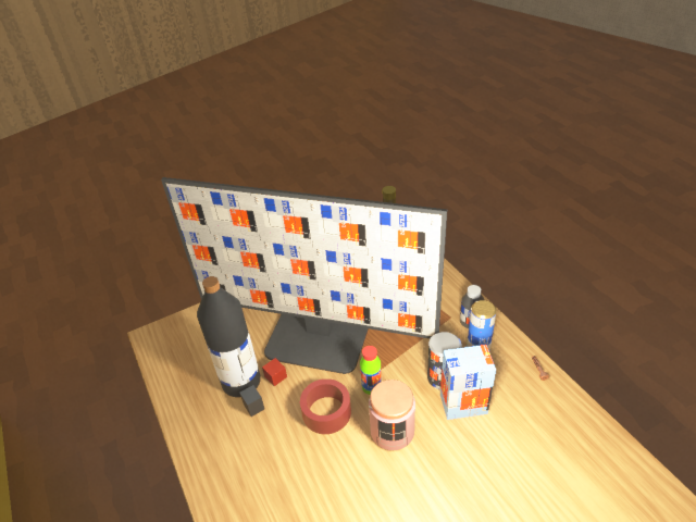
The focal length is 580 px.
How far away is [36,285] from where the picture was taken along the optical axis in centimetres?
260.8

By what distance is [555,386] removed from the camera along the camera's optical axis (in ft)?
4.04

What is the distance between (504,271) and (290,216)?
1.58 m

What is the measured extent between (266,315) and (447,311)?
445 mm

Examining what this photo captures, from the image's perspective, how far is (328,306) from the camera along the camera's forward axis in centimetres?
126.9

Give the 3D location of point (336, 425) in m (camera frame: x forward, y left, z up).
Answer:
(1.169, 0.023, -0.333)

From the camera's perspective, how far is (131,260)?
269.6 cm

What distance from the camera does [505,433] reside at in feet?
3.80

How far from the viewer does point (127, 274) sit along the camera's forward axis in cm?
262.4

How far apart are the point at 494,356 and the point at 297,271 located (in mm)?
484

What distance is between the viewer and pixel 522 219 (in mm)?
2739

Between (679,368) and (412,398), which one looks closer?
(412,398)

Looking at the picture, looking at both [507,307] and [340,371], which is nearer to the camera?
[340,371]

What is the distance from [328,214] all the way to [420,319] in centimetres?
30.9

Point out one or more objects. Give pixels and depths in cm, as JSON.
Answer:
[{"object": "monitor", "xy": [315, 264], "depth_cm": 119.2}, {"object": "box", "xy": [467, 382], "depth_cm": 110.7}, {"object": "jar", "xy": [392, 414], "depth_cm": 106.4}]

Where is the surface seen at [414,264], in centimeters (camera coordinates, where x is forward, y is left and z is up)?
(111.7, -12.9, -0.7)

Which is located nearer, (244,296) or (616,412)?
(244,296)

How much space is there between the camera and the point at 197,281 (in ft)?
4.38
